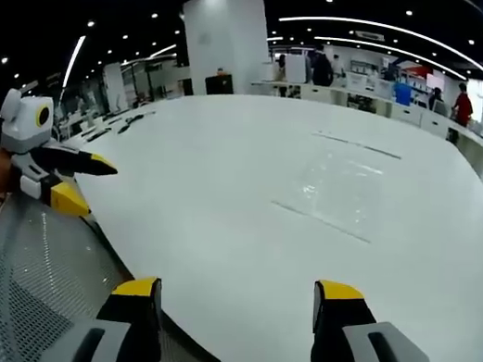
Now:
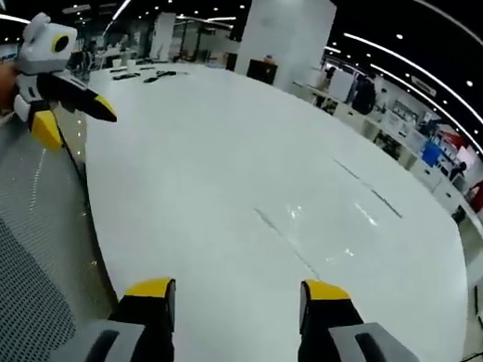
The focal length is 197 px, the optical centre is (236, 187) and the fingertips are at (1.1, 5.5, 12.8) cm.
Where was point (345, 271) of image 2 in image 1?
[372, 222]
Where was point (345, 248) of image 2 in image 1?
[363, 203]
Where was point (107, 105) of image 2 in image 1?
[103, 160]
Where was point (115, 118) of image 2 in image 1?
[115, 169]
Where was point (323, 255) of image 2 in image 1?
[349, 217]
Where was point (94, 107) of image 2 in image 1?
[92, 166]
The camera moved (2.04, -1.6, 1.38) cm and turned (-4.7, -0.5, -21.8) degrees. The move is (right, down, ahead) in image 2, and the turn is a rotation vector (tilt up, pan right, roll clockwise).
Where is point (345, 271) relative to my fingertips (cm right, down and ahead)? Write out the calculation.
In image 1: (372, 222)
Lens distortion: noticeable, but triangulation still works here
Without the rotation = (372, 222) rotated by (4.7, 0.5, 21.8) degrees = (352, 253)
Disparity in y = 253 - 271 = -18 px
Pixels from centre = 253 - 187 = 66 px
Depth = (focal length * move down - pixels from centre * move ahead) / disparity = (197 * (-1.6) - 66 * 1.38) / (-18) = (-315.2 - 91.08) / (-18) = -406.28 / (-18) = 22.6 cm
Right of the camera: about 15.3 cm
Down from the camera: about 11.8 cm
Offset = (right, down, depth) - fingertips = (15.3, 11.8, 22.6) - (1.1, 5.5, 12.8) = (14.2, 6.3, 9.8) cm
Would closing now pinch that exact spot? no
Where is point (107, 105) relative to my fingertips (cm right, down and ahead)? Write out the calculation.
In image 1: (103, 160)
Lens distortion: too large to triangulate
Depth: about 20.7 cm
Right of the camera: about -17.5 cm
Down from the camera: about -11.2 cm
Offset = (right, down, depth) - fingertips = (-17.5, -11.2, 20.7) - (1.1, 5.5, 12.8) = (-18.6, -16.7, 7.9) cm
Would closing now pinch that exact spot? no
